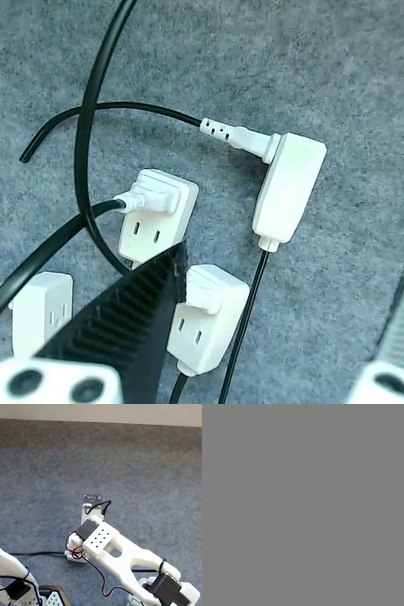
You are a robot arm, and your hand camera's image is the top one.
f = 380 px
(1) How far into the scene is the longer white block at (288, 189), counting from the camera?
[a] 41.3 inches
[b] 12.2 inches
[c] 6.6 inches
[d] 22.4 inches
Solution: c
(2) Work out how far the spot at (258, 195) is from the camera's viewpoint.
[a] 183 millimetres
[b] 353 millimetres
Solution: a
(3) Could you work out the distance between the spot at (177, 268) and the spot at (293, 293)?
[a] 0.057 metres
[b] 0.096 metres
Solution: b
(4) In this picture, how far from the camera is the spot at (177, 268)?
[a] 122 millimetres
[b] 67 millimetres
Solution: a
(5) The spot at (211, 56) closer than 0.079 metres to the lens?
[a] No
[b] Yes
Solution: a
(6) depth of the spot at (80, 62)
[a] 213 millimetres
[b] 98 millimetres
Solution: a
